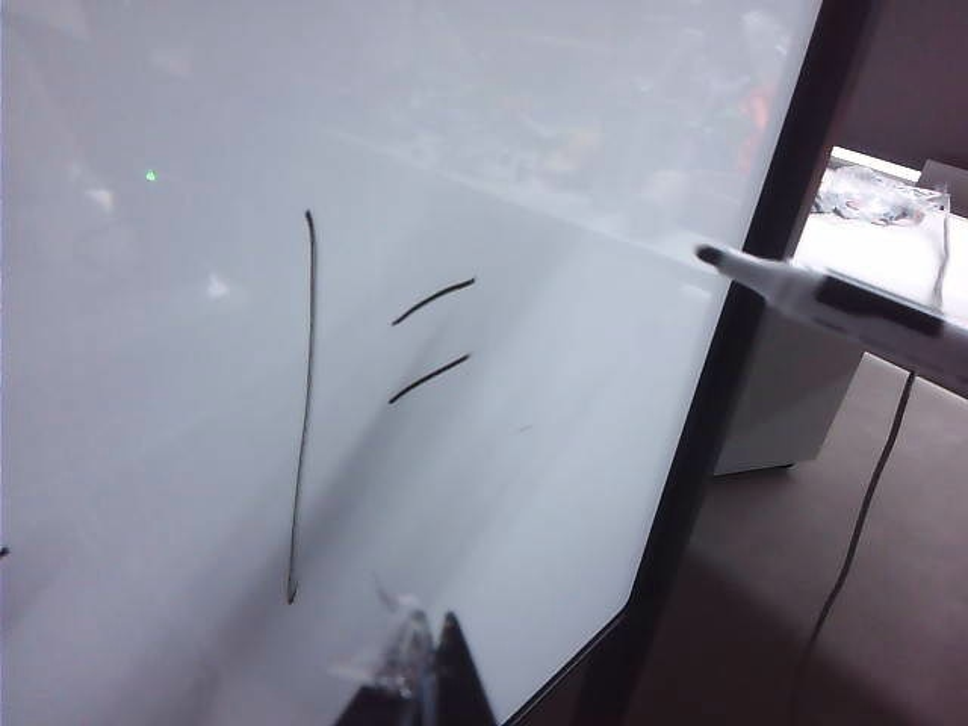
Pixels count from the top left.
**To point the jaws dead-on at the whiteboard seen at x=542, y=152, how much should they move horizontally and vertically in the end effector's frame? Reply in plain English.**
In the gripper's own frame, pointing the fingers straight at the whiteboard seen at x=542, y=152 calls for a shift of 0.022m right and 0.034m up.

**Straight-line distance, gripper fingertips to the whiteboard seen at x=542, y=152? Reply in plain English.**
The Euclidean distance from the gripper fingertips to the whiteboard is 0.156m.

